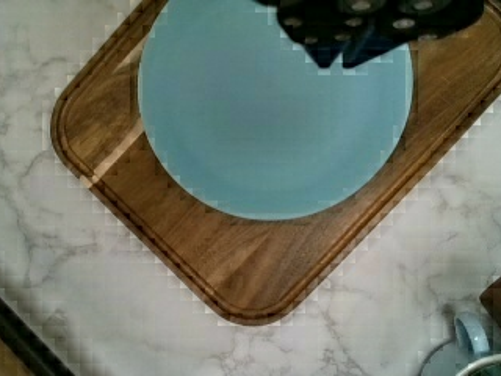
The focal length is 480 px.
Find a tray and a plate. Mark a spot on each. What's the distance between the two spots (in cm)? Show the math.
Tray: pixel (251, 263), depth ≈ 46.5 cm
Plate: pixel (274, 130), depth ≈ 46.2 cm
Offset in the image plane ≈ 13.0 cm
Depth offset = 46.5 - 46.2 = 0.3 cm
Straight-line distance = sqrt(offset in the image plane^2 + depth offset^2) = sqrt(13.0^2 + 0.3^2) = 13.0 cm
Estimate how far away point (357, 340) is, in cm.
45.9
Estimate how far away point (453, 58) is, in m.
0.451
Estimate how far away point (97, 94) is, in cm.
49.4
